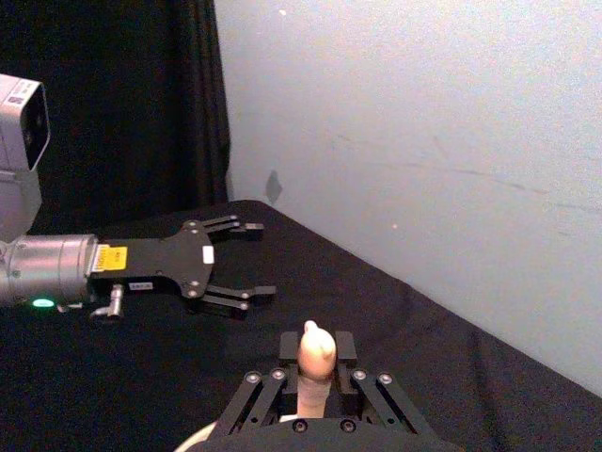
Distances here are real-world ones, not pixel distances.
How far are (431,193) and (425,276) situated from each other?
0.115 meters

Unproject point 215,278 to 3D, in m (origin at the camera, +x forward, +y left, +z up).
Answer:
(0.553, 0.124, -0.077)

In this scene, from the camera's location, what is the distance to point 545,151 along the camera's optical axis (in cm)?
34.6

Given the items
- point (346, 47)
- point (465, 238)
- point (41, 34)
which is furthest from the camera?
point (41, 34)

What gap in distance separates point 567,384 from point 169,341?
413 mm

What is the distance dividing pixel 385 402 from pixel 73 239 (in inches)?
10.94

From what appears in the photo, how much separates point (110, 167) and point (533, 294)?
0.852 meters

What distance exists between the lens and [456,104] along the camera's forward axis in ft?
1.343

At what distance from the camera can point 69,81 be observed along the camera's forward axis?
2.478 ft

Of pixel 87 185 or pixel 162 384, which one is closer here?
pixel 162 384

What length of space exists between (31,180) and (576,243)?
447 millimetres

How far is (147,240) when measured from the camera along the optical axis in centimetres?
32.7

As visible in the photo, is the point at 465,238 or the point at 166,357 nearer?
the point at 166,357

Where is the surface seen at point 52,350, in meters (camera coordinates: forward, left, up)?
(0.402, 0.270, -0.136)

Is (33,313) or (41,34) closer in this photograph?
(33,313)

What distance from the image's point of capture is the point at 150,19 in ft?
2.597

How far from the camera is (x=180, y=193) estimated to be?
0.961 metres

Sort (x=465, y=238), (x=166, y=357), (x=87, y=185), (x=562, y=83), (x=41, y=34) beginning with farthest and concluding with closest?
(x=87, y=185)
(x=41, y=34)
(x=465, y=238)
(x=166, y=357)
(x=562, y=83)

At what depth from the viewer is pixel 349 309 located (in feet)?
1.553

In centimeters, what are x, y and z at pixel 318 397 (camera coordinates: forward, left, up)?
(15.4, -0.8, -7.2)

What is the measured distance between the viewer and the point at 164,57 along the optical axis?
32.69 inches

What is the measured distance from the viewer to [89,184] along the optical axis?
84.1cm

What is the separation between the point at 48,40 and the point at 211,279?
70.8 centimetres
